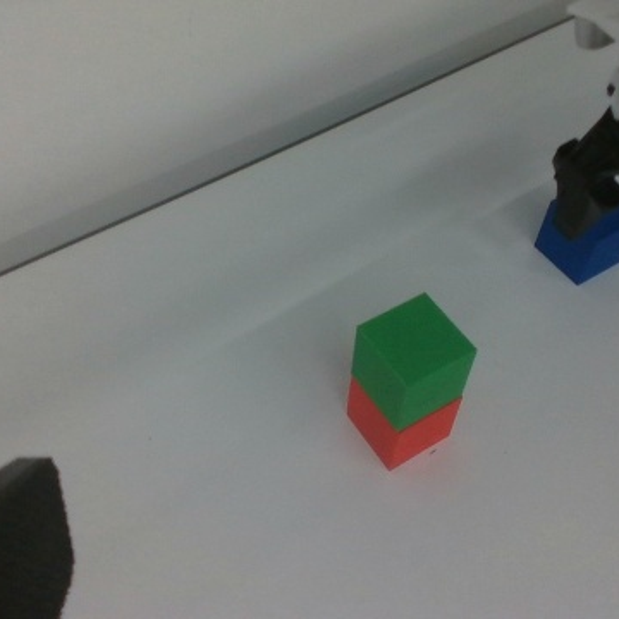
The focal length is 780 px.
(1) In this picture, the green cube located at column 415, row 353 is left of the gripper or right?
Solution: right
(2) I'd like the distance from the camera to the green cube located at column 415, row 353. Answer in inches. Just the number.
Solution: 16.8
